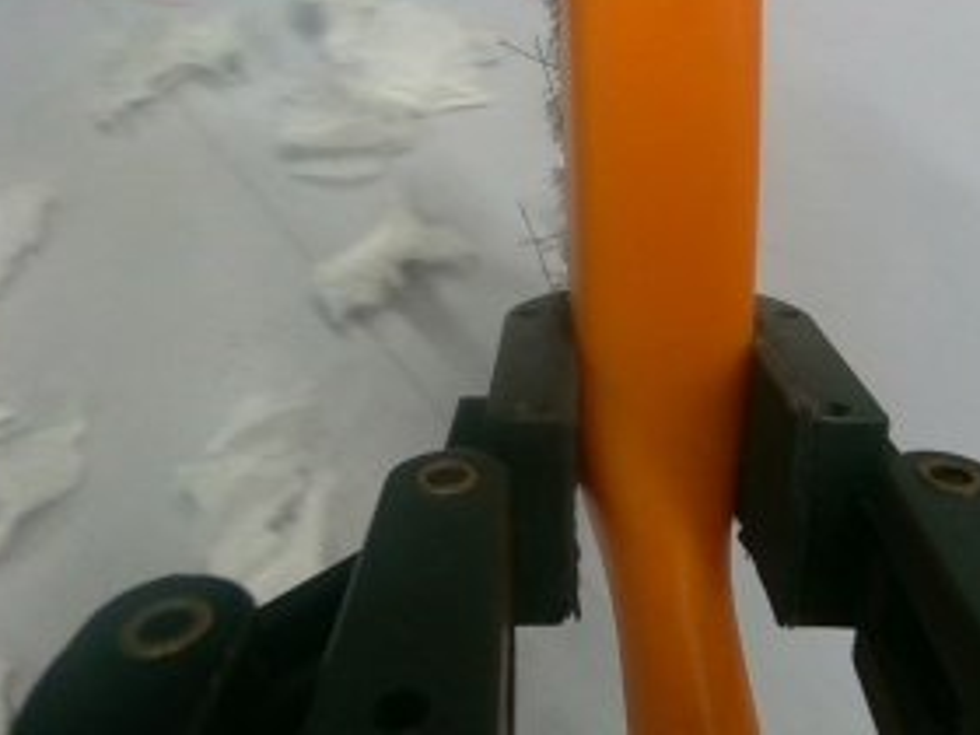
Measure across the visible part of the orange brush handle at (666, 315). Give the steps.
Physical span ~ 2.1 cm
Edge pixels: (575, 315), (750, 315)
Apparent span = 750 - 575 = 175 px
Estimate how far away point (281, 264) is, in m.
0.23
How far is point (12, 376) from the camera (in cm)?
21.6
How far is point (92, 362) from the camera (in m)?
0.22
